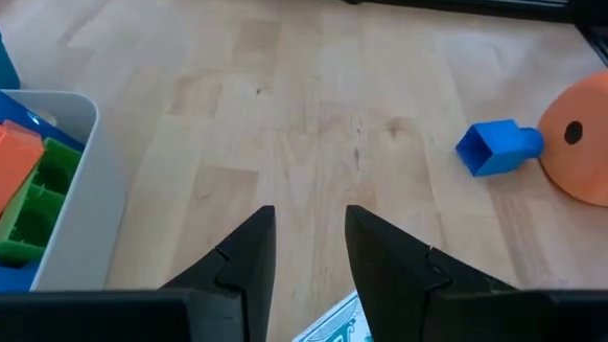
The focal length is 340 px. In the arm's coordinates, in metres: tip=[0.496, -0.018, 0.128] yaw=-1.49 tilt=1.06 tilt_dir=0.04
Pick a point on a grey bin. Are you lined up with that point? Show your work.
Grey bin: at (86, 175)
Going straight down, the gripper lands at: (279, 322)
Error right in the image ~ -0.105 m
Error up in the image ~ 0.049 m
Image right, in the arm's axes = (cos(yaw), sin(yaw)) = (cos(-1.49), sin(-1.49)) = (0.081, -0.997)
Image up, in the arm's axes = (-sin(yaw), cos(yaw)) = (0.997, 0.081)
Move = error right * image right + error up * image up = -0.105 * (0.081, -0.997) + 0.049 * (0.997, 0.081) = (0.040, 0.109) m
Target = tip + move = (0.496, -0.018) + (0.040, 0.109) = (0.536, 0.091) m
Distance to move = sqrt(0.040**2 + 0.109**2) = 0.116 m
Lined up (within 0.02 m)? 0.116 >= 0.02, so no
